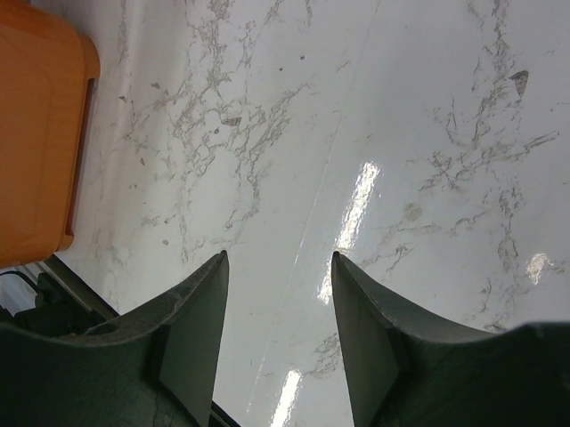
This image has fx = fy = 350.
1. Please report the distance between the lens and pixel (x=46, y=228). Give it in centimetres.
Approx. 48.9 cm.
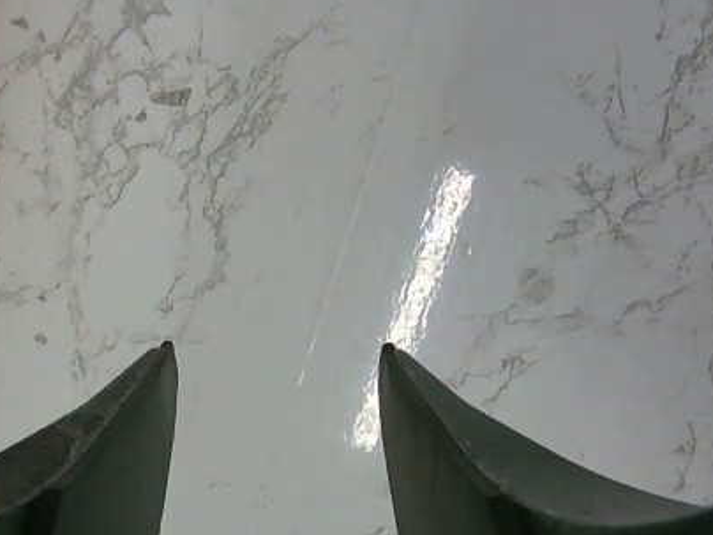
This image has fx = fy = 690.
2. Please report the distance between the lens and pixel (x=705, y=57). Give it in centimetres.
Approx. 23.3 cm.
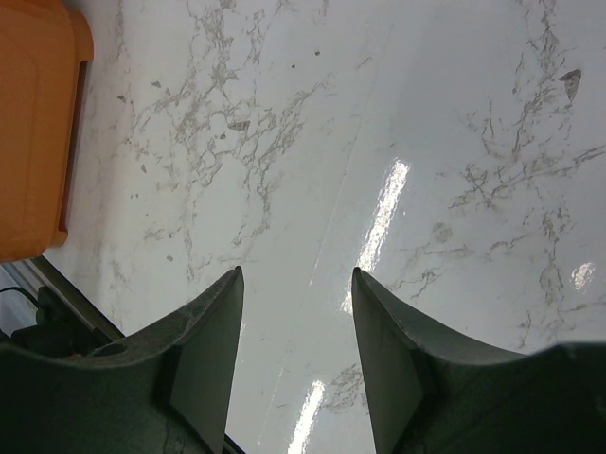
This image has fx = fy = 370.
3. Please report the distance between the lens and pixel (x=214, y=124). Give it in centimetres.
Approx. 34.5 cm.
